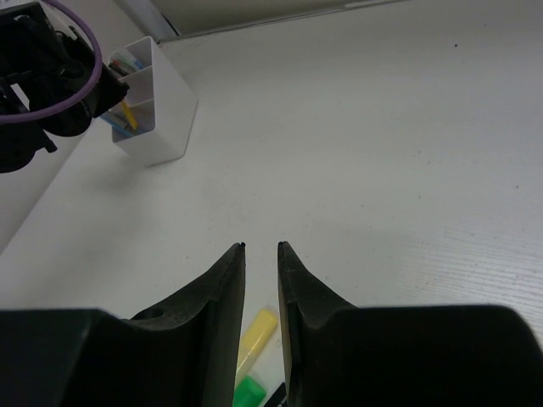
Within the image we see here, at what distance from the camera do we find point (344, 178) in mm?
406

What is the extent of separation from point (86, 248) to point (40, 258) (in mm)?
118

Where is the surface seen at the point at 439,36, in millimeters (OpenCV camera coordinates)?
(227, -231, 453)

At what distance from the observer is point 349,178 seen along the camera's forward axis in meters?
0.40

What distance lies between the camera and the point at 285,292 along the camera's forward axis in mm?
89

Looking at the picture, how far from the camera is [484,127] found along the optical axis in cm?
36.2

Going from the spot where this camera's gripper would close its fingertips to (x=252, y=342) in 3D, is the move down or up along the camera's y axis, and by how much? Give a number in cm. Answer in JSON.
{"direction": "down", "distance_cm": 12.0}

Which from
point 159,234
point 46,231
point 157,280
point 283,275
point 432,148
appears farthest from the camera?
point 46,231

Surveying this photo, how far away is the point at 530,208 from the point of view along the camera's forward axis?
30.5cm

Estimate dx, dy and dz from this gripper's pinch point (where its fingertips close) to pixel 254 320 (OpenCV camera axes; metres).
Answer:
(-0.015, 0.101, 0.204)

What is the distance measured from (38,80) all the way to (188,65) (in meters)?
0.43

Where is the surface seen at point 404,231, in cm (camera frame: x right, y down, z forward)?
(13.5, 2.7, 34.4)

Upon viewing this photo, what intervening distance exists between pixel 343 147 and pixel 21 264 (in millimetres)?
608

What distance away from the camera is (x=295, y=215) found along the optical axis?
16.13 inches

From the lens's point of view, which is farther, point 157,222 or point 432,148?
point 157,222

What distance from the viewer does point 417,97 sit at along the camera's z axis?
419 millimetres

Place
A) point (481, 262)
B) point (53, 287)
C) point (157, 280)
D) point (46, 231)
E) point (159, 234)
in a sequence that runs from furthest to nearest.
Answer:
point (46, 231) → point (53, 287) → point (159, 234) → point (157, 280) → point (481, 262)

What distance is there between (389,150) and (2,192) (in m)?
0.73

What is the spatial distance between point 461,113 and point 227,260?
374 mm

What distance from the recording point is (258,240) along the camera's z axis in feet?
1.36

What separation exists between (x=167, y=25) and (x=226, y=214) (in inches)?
27.95

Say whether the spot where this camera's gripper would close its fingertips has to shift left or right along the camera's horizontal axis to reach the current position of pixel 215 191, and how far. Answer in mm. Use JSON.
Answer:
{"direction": "left", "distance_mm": 79}

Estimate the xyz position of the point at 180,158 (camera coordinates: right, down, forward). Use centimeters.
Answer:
(-15.6, -8.0, 56.1)

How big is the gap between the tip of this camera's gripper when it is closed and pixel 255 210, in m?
0.29

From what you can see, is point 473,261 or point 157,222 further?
point 157,222

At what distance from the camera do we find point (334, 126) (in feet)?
1.49

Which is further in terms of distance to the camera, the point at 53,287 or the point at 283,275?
the point at 53,287
